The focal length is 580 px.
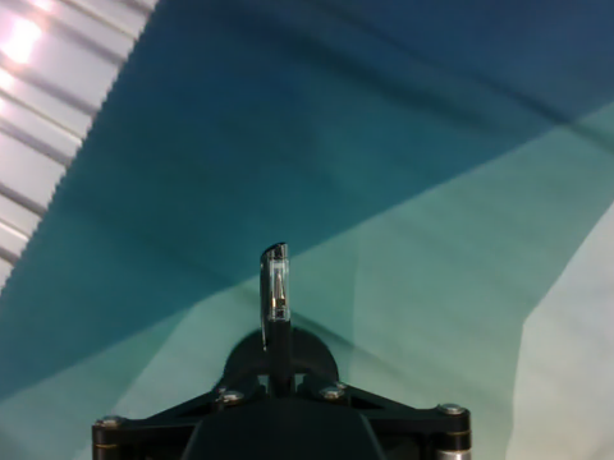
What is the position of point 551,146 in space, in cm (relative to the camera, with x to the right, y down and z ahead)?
(17.3, -5.9, 41.8)

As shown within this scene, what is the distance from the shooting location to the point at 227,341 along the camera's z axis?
41.4 centimetres

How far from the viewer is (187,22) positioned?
1.327ft

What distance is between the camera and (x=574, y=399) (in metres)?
0.426

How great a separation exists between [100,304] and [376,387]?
0.208 metres

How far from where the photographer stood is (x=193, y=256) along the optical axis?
0.410 m

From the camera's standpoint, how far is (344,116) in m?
0.411

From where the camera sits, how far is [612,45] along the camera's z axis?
0.417m

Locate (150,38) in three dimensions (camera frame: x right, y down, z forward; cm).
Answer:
(-11.0, -13.4, 40.4)

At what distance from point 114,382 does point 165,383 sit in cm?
3.7

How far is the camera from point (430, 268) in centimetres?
41.8

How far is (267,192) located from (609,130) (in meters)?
0.245

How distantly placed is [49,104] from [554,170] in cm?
36.0

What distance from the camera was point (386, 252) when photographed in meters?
0.416

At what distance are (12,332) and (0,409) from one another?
0.187ft

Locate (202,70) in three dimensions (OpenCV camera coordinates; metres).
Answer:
(-0.073, -0.112, 0.406)

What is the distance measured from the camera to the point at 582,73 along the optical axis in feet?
1.367

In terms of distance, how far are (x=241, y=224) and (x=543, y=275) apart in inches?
8.62
